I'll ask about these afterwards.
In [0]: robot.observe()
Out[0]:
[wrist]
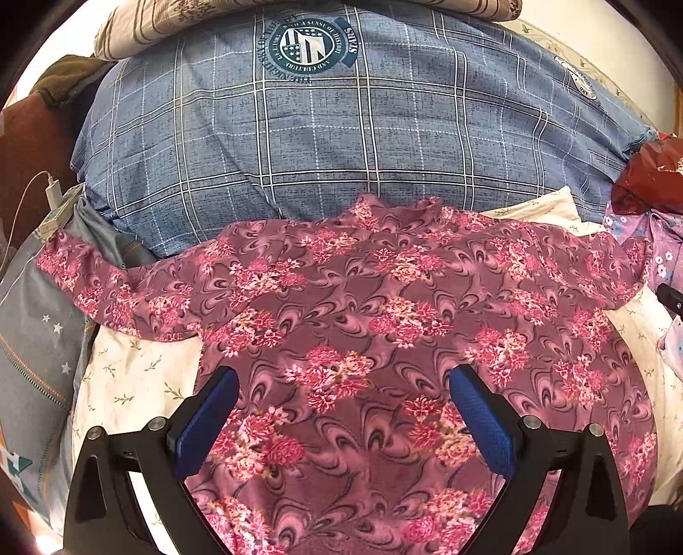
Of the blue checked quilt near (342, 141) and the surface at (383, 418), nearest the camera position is the surface at (383, 418).
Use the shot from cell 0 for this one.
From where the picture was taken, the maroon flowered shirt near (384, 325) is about 25.5 cm away.
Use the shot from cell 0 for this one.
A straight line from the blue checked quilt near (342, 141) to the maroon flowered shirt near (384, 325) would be 27.6 cm long.
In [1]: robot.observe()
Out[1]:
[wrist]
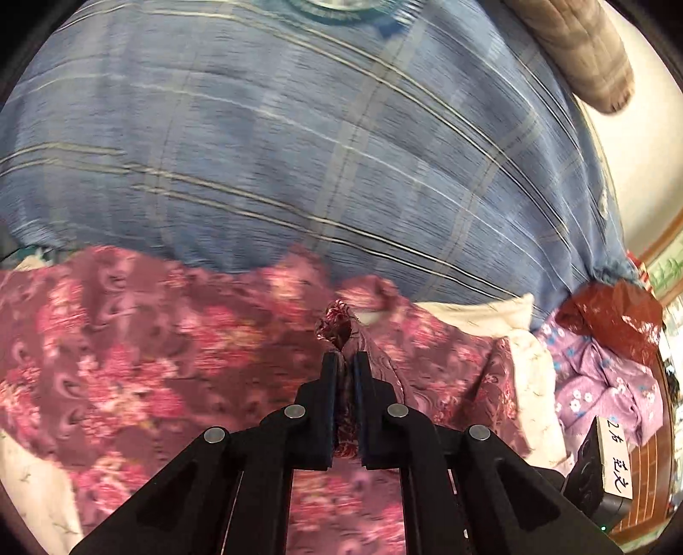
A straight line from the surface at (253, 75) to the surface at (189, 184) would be 8.7 cm long.
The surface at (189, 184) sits 15.3 cm from the camera.
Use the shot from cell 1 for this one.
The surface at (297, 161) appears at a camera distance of 16.8 cm.
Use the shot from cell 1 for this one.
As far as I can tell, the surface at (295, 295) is 20.9 cm from the camera.
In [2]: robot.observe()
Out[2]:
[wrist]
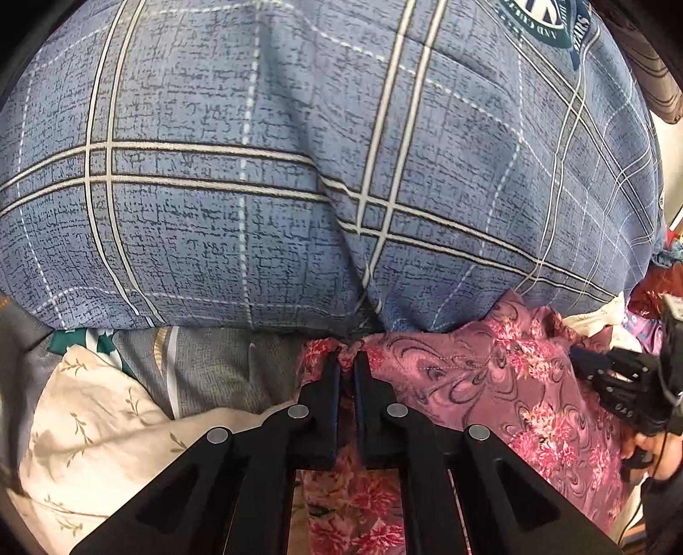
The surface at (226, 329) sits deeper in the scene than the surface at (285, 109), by 6.8 cm.
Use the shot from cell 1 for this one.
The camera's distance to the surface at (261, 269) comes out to 21.2 cm.
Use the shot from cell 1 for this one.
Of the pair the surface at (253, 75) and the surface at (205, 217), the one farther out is the surface at (205, 217).
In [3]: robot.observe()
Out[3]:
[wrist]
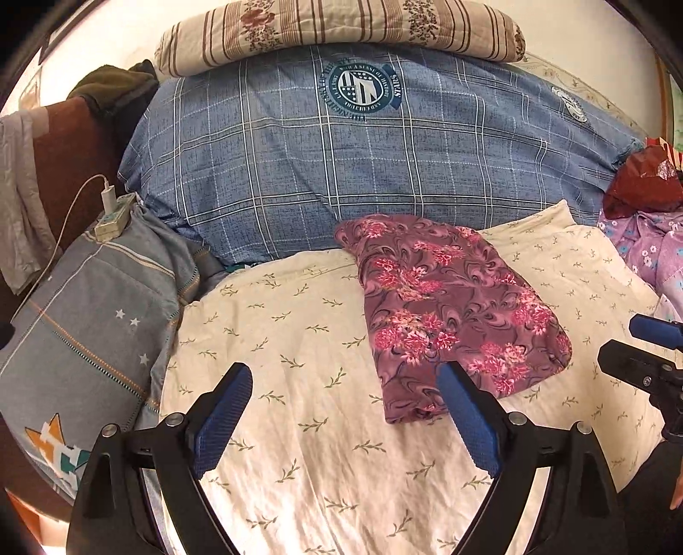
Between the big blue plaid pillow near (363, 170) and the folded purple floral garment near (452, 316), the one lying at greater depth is the big blue plaid pillow.
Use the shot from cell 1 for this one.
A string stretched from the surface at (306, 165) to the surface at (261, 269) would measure 9.2 cm.
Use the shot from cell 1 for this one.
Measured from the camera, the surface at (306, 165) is 17.2 cm away.
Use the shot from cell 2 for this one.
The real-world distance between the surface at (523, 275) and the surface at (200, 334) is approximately 21.2 cm.
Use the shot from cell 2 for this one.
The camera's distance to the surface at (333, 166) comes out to 9.2 cm.
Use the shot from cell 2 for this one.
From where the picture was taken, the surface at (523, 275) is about 15.3 cm away.
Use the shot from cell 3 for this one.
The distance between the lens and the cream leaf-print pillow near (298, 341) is 36.6 cm.
